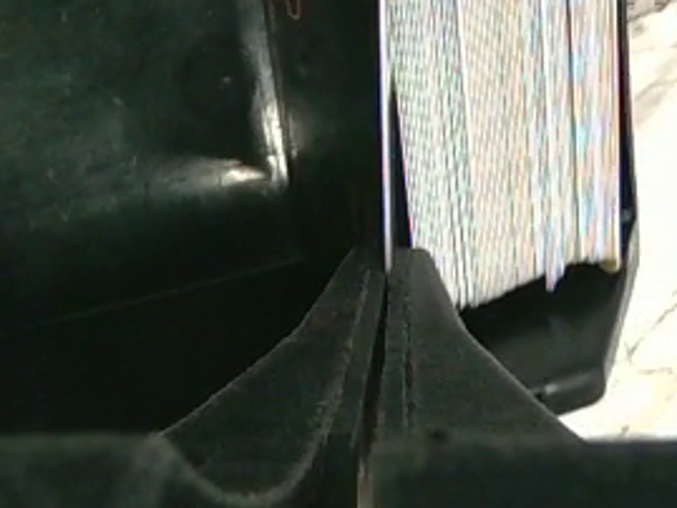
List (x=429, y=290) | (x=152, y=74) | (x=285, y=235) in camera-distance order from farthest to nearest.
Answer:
(x=285, y=235), (x=152, y=74), (x=429, y=290)

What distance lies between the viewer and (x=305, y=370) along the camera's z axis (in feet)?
0.322

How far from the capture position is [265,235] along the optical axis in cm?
24.4

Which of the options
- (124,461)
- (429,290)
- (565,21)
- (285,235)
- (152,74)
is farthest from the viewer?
(285,235)

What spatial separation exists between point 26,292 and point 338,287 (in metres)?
0.127

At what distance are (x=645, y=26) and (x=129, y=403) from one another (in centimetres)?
16.2

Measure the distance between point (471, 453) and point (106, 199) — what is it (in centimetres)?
20.5

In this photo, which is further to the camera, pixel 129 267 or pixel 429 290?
pixel 129 267

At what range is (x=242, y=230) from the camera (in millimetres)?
242

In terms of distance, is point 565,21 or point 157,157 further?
point 157,157

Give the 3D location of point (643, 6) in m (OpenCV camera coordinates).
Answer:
(0.082, -0.067, 0.254)

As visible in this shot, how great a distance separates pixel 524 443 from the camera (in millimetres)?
34

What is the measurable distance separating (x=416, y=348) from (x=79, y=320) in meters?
0.150

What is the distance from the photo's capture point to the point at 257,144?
0.772ft

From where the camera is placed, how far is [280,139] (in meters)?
0.236

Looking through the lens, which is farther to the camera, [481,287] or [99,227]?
[99,227]

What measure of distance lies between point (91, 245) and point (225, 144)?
38mm

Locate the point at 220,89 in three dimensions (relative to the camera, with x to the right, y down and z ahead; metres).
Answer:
(-0.027, -0.038, 0.228)

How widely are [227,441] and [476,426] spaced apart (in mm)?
20

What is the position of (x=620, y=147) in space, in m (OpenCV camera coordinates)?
(0.060, -0.023, 0.206)

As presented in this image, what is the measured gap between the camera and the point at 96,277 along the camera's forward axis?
0.236 metres

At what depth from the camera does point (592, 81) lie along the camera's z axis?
7.72 inches

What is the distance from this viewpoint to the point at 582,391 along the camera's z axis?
0.192 m
